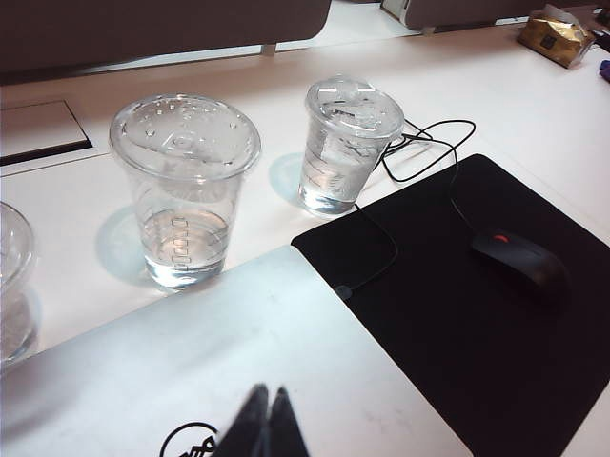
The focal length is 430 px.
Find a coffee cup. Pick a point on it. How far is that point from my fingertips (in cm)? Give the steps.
Where the fingertips would meet: at (270, 402), depth ~ 9.5 cm
Coffee cup: at (184, 189), depth ~ 27.8 cm
Forward = object depth - fingertip depth = 27.8 - 9.5 = 18.3 cm
Right of the fingertips ~ -7.3 cm
Down from the fingertips ~ -6.4 cm
Straight-line distance = sqrt(forward**2 + right**2 + down**2) = sqrt(18.3**2 + (-7.3)**2 + (-6.4)**2) = 20.7 cm
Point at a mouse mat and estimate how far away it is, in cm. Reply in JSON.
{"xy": [477, 314], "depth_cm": 42.3}
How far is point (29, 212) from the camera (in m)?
0.396
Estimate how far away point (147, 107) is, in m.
0.293
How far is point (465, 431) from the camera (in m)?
0.334
